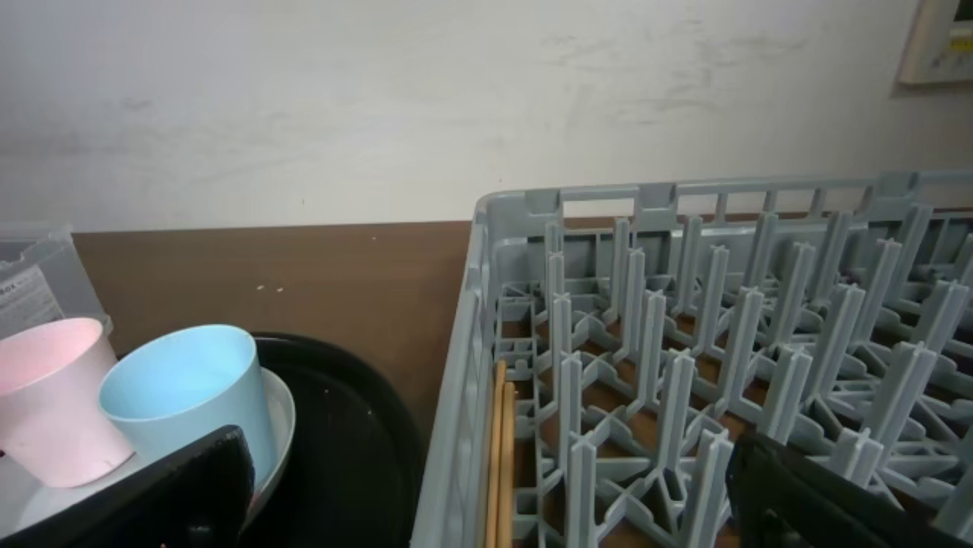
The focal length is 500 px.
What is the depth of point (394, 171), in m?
0.618
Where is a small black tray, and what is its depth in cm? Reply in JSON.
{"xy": [342, 501], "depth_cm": 28.3}
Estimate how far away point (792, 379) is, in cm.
23.3
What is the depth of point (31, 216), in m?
0.710
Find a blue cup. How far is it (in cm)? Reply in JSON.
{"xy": [180, 390], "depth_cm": 28.2}
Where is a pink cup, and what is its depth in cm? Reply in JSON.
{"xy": [63, 440], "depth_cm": 27.4}
